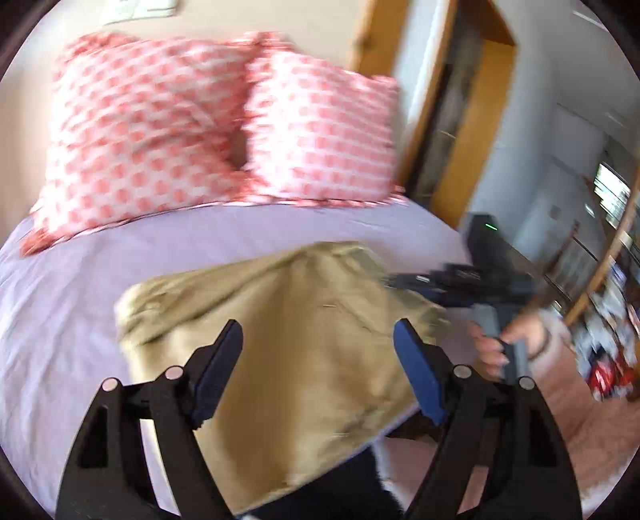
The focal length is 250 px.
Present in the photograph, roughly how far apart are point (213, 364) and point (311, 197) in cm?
48.1

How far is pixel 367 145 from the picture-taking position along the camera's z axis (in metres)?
0.54

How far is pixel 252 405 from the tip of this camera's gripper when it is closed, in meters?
0.10

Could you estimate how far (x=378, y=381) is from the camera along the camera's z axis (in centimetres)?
20.5

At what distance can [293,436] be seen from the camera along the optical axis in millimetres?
149

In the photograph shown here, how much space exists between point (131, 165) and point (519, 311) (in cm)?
59.4

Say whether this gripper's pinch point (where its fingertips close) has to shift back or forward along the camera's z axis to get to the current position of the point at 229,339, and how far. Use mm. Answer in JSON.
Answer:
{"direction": "back", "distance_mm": 34}

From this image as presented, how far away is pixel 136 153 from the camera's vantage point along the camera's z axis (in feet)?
1.01

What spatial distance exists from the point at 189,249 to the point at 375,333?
278 mm

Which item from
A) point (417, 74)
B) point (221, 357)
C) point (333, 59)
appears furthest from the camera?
point (417, 74)

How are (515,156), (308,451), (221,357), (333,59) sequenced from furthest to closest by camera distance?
1. (515,156)
2. (333,59)
3. (308,451)
4. (221,357)

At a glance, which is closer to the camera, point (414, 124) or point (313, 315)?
point (313, 315)

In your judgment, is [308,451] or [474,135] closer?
[308,451]

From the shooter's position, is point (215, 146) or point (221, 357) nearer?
point (221, 357)

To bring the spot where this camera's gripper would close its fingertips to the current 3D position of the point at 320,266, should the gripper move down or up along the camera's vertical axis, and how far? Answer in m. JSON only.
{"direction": "up", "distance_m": 0.028}

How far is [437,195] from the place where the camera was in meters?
1.83

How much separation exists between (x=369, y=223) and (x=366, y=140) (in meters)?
0.21

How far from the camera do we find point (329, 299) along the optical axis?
0.943ft

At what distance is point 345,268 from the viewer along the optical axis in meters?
0.34

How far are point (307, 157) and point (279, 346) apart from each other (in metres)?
0.40

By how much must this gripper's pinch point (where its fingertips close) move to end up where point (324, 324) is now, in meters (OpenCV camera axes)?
(0.006, 0.031, 0.121)

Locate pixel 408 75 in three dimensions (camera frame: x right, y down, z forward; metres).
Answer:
(0.322, -0.672, 0.655)

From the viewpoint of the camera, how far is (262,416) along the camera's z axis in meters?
0.16

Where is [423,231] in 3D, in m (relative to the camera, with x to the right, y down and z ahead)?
(0.267, -0.076, 0.586)

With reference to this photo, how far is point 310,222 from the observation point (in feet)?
1.56

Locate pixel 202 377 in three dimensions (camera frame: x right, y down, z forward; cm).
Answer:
(-4.0, 3.9, 7.0)

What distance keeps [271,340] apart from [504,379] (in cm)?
25.5
